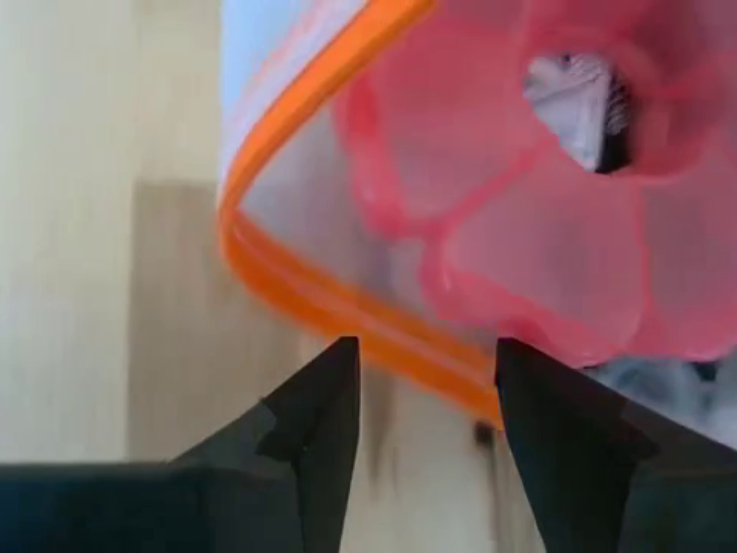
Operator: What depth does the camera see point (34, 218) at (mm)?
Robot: I'd say 133 mm.
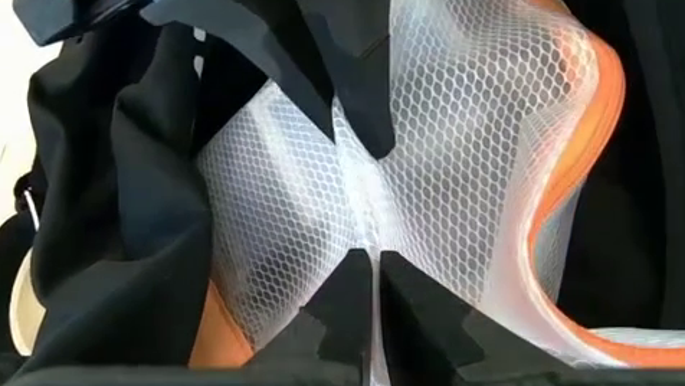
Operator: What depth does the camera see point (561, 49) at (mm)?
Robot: I'd say 133 mm.
